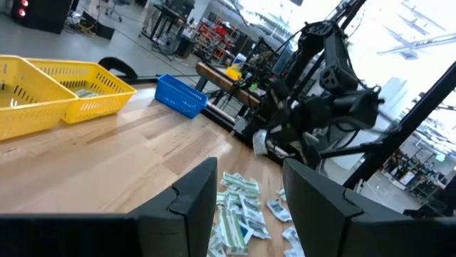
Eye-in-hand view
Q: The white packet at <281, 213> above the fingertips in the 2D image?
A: no
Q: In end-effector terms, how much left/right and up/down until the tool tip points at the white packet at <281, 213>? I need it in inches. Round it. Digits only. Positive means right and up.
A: 4, -11
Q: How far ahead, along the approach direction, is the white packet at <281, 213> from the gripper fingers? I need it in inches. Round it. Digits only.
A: 12
